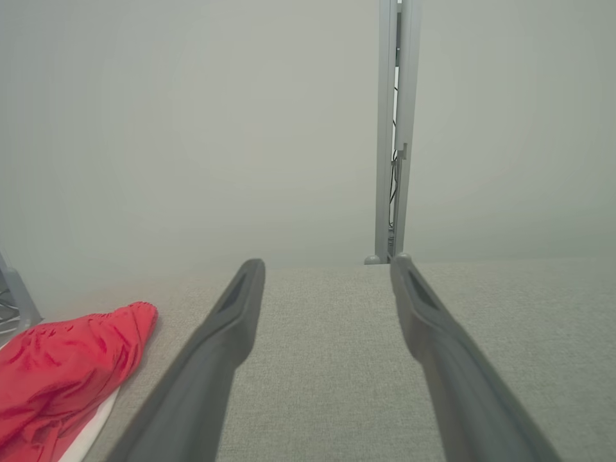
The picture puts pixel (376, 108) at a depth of 63.3 cm.
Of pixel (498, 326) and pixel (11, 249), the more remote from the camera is pixel (11, 249).
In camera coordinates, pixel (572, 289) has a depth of 35.3 cm.
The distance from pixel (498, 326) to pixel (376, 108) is 47.9 cm.
